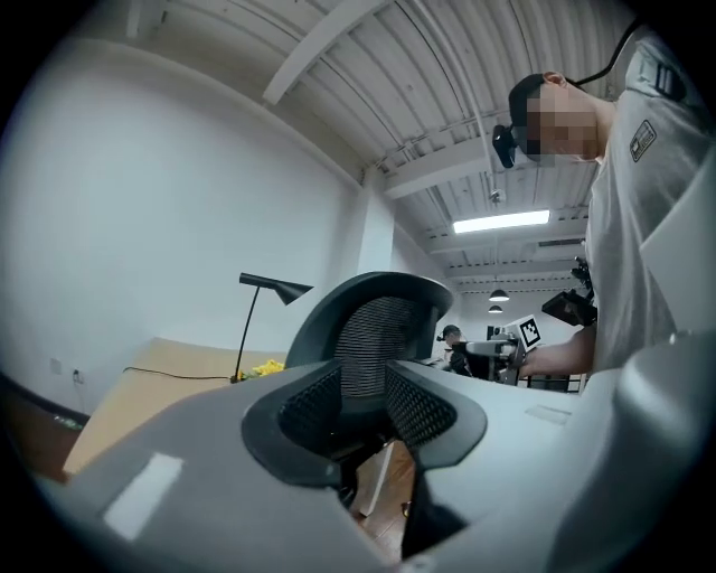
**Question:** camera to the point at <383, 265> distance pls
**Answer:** That's 1.80 metres.

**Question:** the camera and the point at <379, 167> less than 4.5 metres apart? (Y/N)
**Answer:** Y

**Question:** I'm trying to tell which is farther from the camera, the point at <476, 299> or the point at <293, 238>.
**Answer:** That's the point at <476, 299>.

